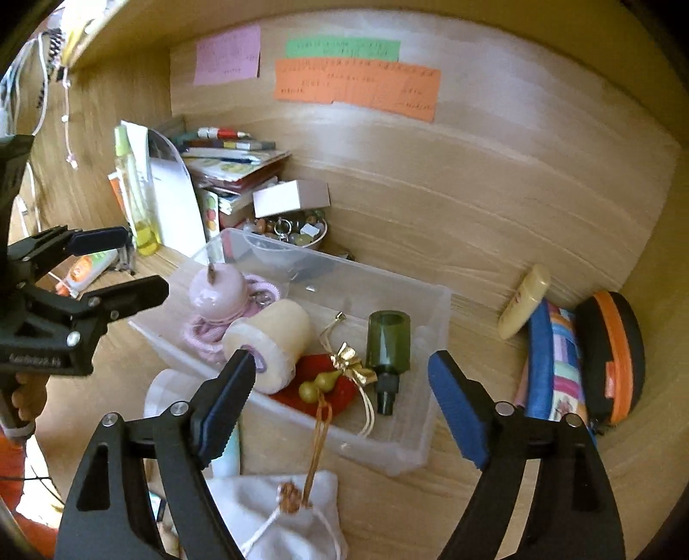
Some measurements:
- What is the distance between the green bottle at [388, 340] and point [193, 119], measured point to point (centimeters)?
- Best guess: 47.4 cm.
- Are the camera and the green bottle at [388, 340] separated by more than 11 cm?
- Yes.
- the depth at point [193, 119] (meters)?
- The depth is 0.350 m.
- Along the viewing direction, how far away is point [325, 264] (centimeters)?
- That's 26.8 cm.
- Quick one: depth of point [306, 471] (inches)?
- Depth: 7.0 in.
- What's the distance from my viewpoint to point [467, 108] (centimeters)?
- I'd say 20.6 cm.
